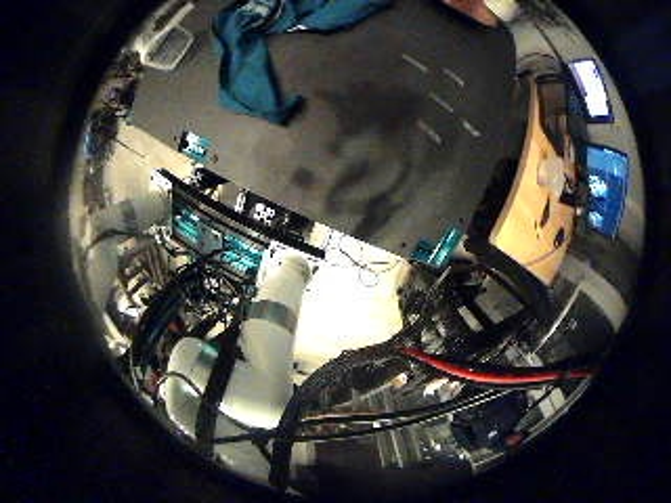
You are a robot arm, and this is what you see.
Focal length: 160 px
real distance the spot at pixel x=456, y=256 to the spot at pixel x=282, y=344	1.54 m
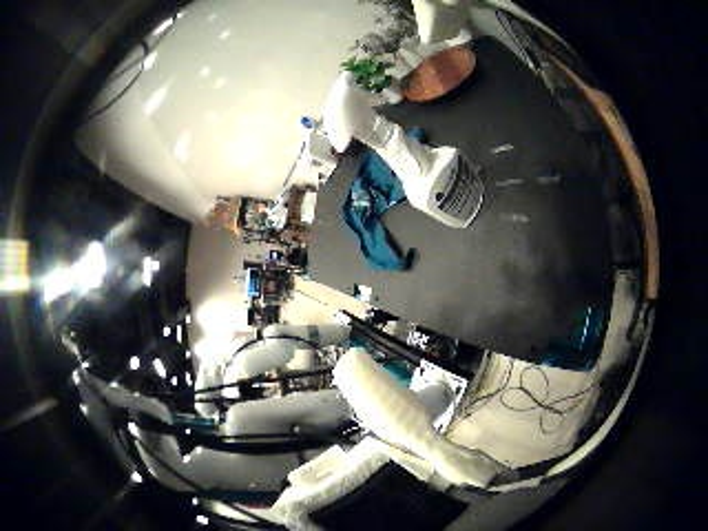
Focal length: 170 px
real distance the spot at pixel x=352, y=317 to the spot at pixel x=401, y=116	0.78 m
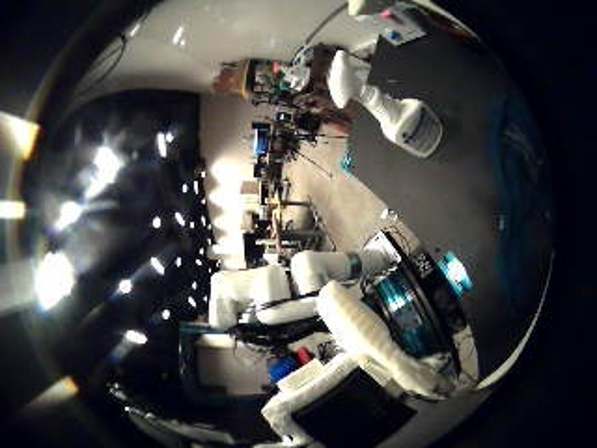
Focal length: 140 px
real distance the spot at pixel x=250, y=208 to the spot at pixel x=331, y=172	4.73 m
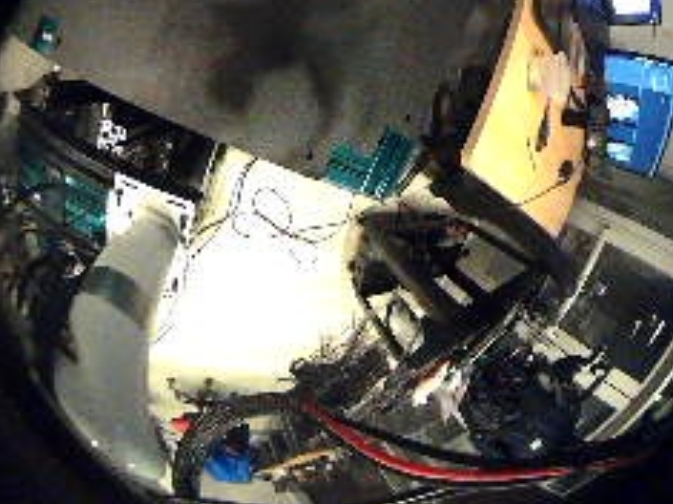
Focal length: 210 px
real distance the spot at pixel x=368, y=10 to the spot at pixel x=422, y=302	0.80 m
